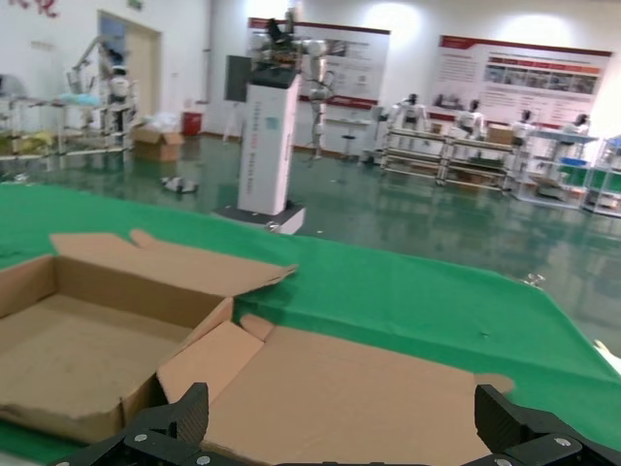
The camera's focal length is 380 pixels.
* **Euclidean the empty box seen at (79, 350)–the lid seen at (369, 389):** 1 foot
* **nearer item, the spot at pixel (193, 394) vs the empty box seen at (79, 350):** The spot at pixel (193, 394)
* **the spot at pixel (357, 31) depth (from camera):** 20 feet
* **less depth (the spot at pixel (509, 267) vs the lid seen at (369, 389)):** The lid seen at (369, 389)
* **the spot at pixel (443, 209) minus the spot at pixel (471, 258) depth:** 5 feet
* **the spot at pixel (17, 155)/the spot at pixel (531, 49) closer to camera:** The spot at pixel (17, 155)
